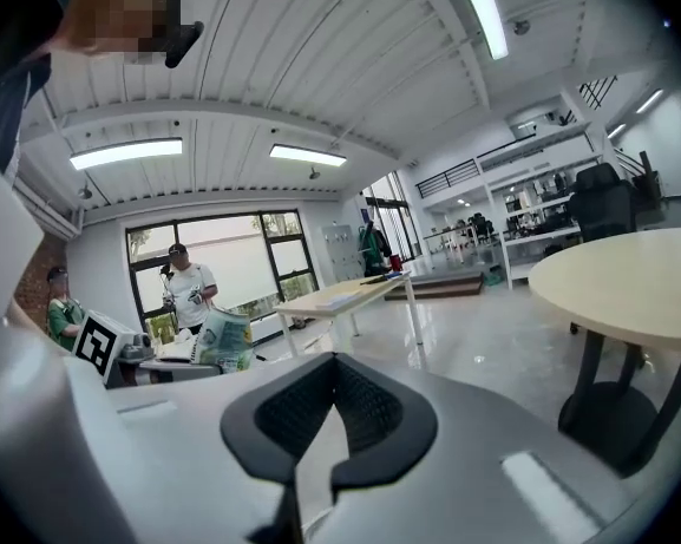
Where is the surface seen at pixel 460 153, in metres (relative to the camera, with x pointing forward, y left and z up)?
(3.753, -3.270, 3.178)

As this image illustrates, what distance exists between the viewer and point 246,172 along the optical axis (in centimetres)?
246.1

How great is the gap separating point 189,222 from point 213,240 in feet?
1.829

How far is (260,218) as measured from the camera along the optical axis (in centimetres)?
342.2

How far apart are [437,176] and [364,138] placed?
2967mm

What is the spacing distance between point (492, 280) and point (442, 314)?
1250 mm

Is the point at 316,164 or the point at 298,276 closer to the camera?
the point at 316,164

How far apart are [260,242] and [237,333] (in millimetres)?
3616

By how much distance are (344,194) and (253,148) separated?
8.686ft

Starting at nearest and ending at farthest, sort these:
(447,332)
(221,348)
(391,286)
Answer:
(221,348) < (391,286) < (447,332)

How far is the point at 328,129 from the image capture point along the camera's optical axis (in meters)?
1.965

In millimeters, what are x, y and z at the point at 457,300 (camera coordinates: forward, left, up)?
(2285, -1667, -413)

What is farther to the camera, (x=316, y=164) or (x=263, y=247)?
(x=263, y=247)

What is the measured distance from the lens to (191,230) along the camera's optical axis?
8.693ft

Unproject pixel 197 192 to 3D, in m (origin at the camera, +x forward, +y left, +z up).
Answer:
(2.390, 2.417, 1.323)

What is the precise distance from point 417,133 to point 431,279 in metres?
2.600

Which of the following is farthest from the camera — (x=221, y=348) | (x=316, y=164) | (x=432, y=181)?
(x=432, y=181)

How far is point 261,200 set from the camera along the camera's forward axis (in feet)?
10.362

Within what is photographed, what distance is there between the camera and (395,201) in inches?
186.12

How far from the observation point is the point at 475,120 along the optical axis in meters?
1.878

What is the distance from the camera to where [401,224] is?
191.46 inches

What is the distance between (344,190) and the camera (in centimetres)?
423.4

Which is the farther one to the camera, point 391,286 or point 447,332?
point 447,332
